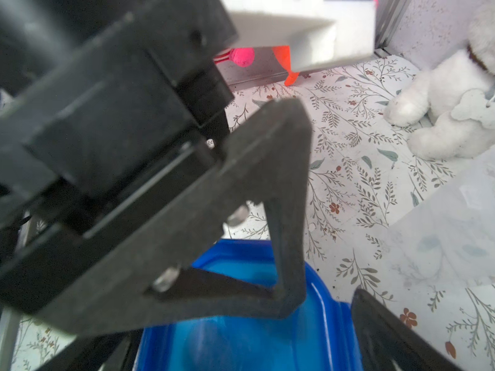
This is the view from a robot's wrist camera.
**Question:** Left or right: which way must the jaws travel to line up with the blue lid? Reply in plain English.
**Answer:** Pretty sure it's left.

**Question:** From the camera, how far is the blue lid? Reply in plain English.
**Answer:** Its depth is about 9.5 cm.

